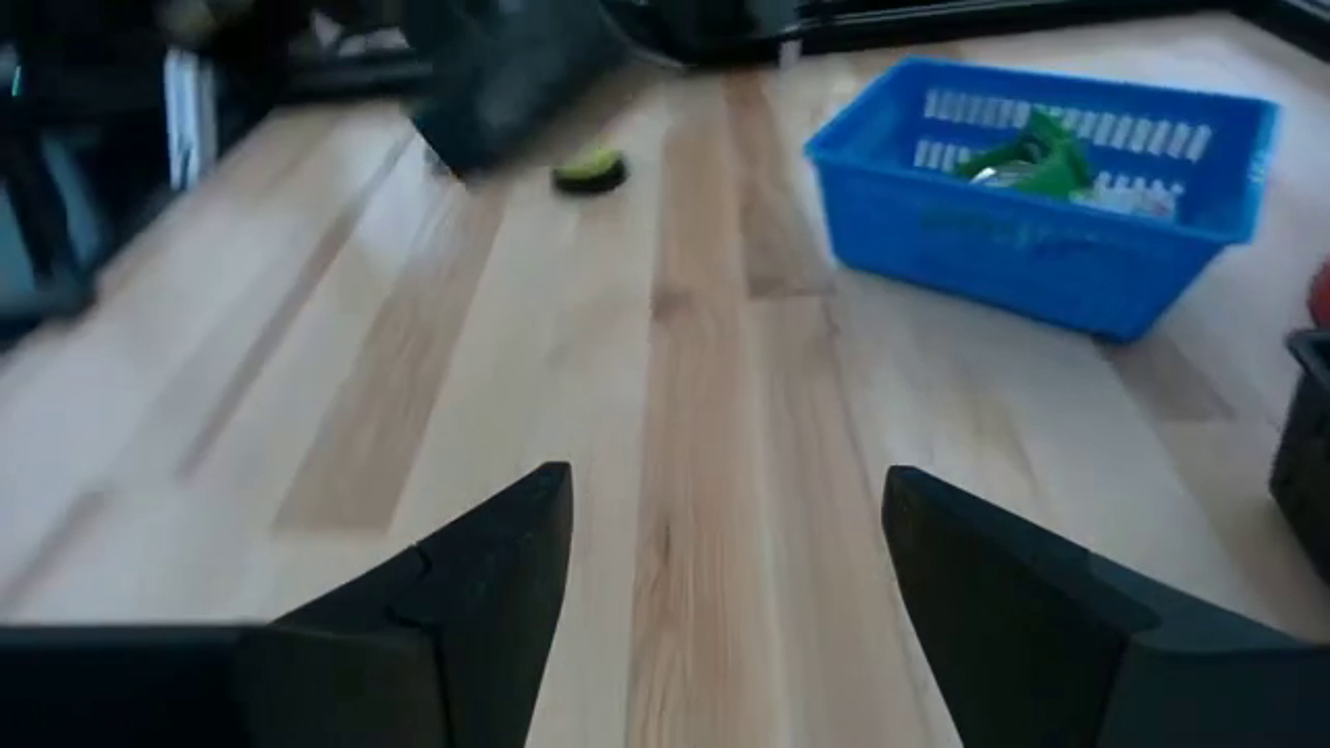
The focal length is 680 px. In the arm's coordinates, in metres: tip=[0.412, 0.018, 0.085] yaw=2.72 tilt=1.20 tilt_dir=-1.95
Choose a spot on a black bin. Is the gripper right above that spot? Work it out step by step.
Black bin: pixel (1299, 476)
Where the gripper would land: (751, 729)
Gap right in the picture ~ 0.158 m
Gap up in the picture ~ 0.051 m
Picture right, in the arm's axes = (cos(yaw), sin(yaw)) = (cos(2.72), sin(2.72)) = (-0.912, 0.409)
Picture up, in the arm's axes = (-sin(yaw), cos(yaw)) = (-0.409, -0.912)
Move = gap right * picture right + gap up * picture up = 0.158 * (-0.912, 0.409) + 0.051 * (-0.409, -0.912) = (-0.165, 0.018) m
Target = tip + move = (0.412, 0.018) + (-0.165, 0.018) = (0.247, 0.036) m
Length of the move = sqrt((-0.165)**2 + 0.018**2) = 0.166 m
Lined up (within 0.02 m)? 0.166 >= 0.02, so no
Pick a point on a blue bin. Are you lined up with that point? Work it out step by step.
Blue bin: pixel (1083, 266)
Where the gripper would land: (751, 729)
Gap right in the picture ~ 0.133 m
Gap up in the picture ~ 0.136 m
Picture right, in the arm's axes = (cos(yaw), sin(yaw)) = (cos(2.72), sin(2.72)) = (-0.912, 0.409)
Picture up, in the arm's axes = (-sin(yaw), cos(yaw)) = (-0.409, -0.912)
Move = gap right * picture right + gap up * picture up = 0.133 * (-0.912, 0.409) + 0.136 * (-0.409, -0.912) = (-0.177, -0.070) m
Target = tip + move = (0.412, 0.018) + (-0.177, -0.070) = (0.235, -0.052) m
Length of the move = sqrt((-0.177)**2 + (-0.070)**2) = 0.190 m
Lined up (within 0.02 m)? 0.190 >= 0.02, so no
